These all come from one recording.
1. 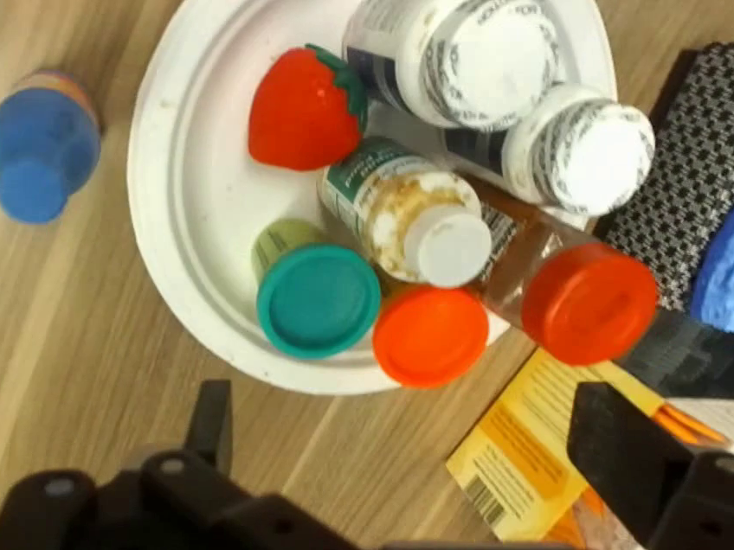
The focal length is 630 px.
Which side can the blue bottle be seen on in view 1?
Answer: left
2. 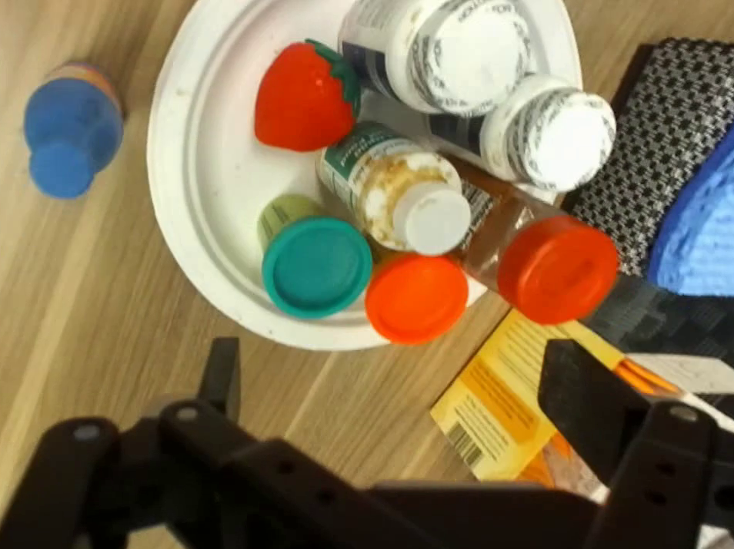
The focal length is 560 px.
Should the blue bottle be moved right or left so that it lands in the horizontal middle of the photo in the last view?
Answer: right
